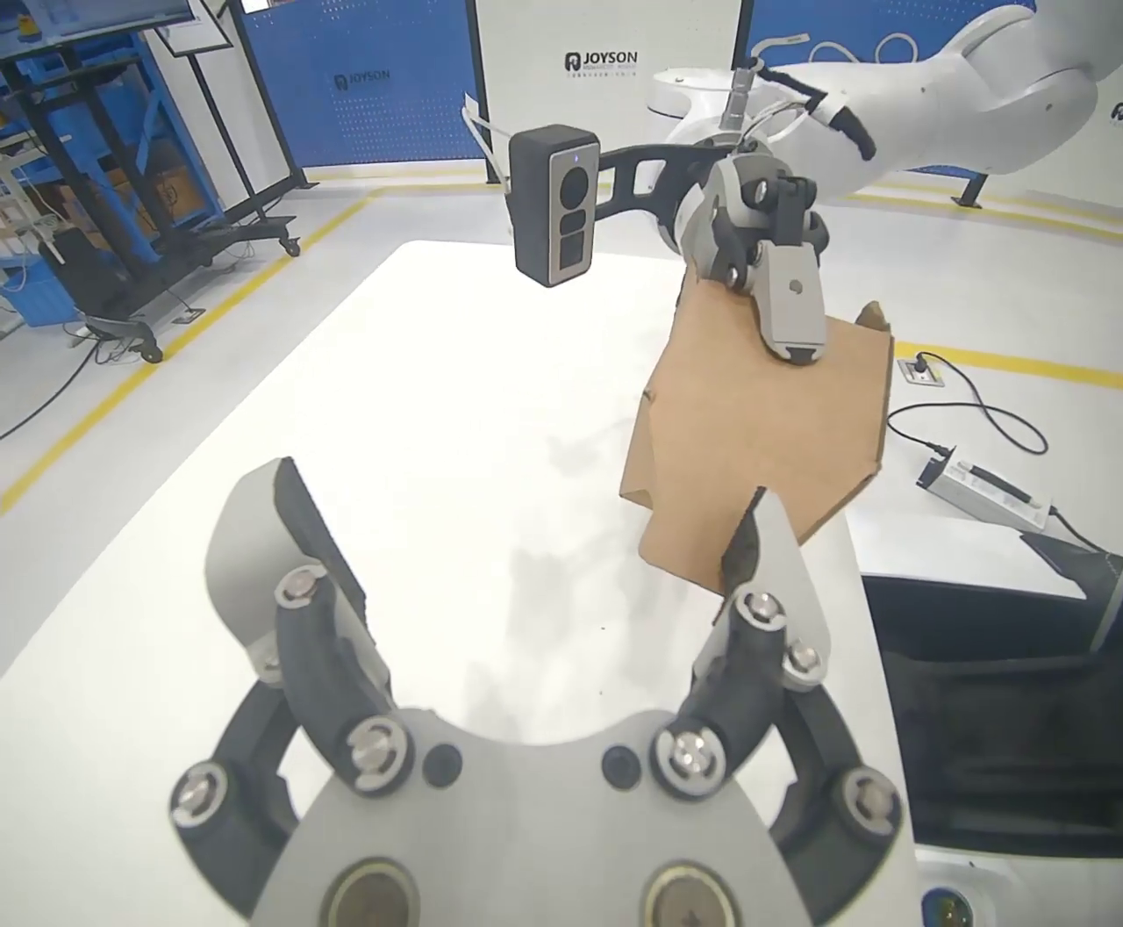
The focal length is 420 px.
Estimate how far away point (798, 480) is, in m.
0.141
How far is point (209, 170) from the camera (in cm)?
231.6
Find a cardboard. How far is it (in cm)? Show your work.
Location: (726, 420)
Edge pixels: (637, 417), (879, 463)
Size in the image = √((879 - 637)² + (463 - 417)²) = 246 px
True size ≈ 8.1 cm
Distance from the camera = focal length · true size / size in the image = 420 · 8.1 / 246 = 13.8 cm
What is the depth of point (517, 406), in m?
0.434
